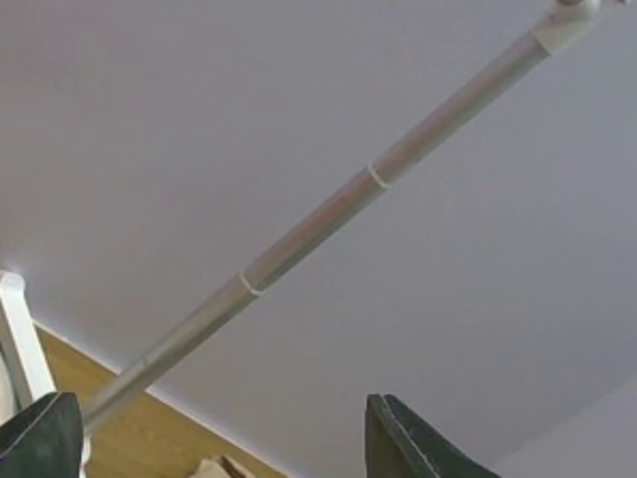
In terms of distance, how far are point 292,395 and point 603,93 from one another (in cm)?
45.9

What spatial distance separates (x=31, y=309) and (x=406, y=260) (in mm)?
387

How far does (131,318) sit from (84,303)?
5.2 centimetres

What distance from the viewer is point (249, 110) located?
2.465 ft

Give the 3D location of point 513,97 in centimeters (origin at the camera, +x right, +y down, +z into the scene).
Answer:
(17.7, -12.8, 79.5)

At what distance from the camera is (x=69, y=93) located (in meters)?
0.708

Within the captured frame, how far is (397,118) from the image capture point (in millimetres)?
786

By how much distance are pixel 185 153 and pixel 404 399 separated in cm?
42.6

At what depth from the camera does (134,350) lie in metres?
0.882

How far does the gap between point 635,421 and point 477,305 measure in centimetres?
27.3

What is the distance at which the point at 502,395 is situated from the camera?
1.037 m

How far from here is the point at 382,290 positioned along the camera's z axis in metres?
0.901

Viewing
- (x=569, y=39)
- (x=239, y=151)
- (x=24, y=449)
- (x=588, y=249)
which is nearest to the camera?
(x=24, y=449)

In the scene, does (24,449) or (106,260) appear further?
(106,260)

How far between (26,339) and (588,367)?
66.5 centimetres

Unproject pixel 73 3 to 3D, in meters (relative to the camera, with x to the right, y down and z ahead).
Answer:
(-0.194, -0.186, 0.668)

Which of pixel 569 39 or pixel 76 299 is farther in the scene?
pixel 76 299

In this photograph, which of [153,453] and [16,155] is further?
[153,453]

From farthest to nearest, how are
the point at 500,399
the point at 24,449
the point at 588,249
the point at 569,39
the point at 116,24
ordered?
the point at 500,399, the point at 588,249, the point at 116,24, the point at 569,39, the point at 24,449

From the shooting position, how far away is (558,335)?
993 mm

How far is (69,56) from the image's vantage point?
2.269 ft

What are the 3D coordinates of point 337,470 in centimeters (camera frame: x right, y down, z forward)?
(2.4, 29.7, 106.2)

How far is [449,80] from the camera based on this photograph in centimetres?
77.3
